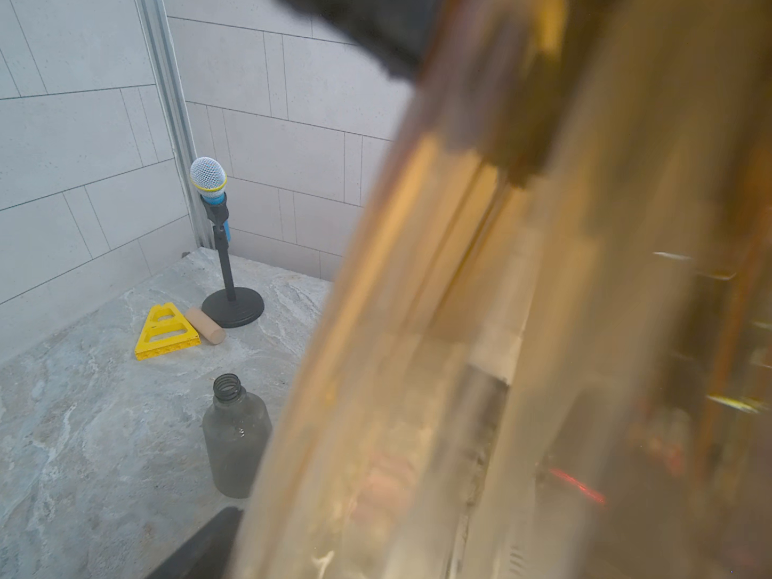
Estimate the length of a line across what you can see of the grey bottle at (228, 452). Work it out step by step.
True size: about 12.3 cm
Edges: (217, 488), (247, 391)
Apparent size = sqrt((247 - 217)^2 + (488 - 391)^2) = 102 px
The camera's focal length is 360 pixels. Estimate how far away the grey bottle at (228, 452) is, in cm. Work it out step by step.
Distance = focal length * true size / apparent size = 360 * 12.3 / 102 = 43.4 cm
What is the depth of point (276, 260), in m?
0.867
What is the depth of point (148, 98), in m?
0.671
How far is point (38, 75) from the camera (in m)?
0.520
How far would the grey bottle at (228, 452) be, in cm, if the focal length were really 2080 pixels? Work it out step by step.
Distance = focal length * true size / apparent size = 2080 * 12.3 / 102 = 250.8 cm
